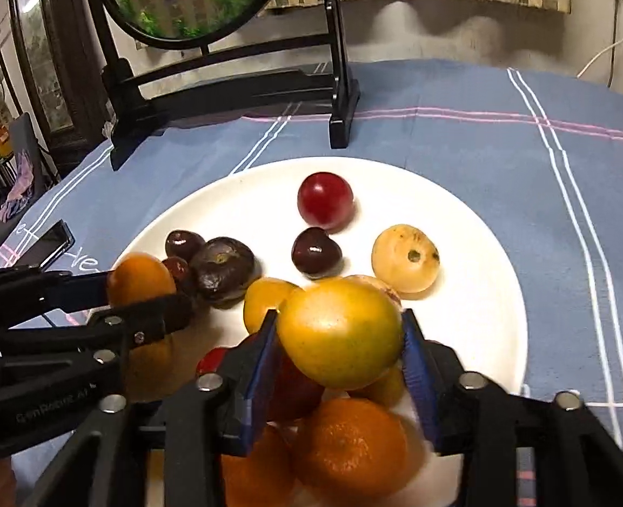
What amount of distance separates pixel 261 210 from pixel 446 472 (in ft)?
0.690

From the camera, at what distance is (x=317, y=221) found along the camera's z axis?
218 millimetres

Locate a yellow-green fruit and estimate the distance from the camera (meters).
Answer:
(341,330), 0.094 meters

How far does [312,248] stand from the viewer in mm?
193

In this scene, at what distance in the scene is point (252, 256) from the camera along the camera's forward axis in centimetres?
20.8

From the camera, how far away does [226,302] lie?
8.18 inches

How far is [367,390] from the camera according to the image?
131 millimetres

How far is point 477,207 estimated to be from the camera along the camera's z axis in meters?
0.215

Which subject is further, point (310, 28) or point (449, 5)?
point (310, 28)

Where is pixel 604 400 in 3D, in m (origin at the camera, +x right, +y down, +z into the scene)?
(0.144, 0.078, 0.105)

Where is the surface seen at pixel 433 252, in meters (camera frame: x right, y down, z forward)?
(0.063, 0.000, 0.165)

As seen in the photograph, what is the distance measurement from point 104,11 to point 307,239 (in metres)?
0.477

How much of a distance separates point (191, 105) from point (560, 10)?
32.72 inches

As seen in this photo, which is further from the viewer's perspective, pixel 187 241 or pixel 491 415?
pixel 187 241

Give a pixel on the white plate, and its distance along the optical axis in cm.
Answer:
(487, 260), 15.9 cm

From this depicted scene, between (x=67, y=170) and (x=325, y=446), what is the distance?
6.527ft

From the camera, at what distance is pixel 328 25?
11.61 inches

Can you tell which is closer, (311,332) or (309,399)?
(311,332)

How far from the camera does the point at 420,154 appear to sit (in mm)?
274
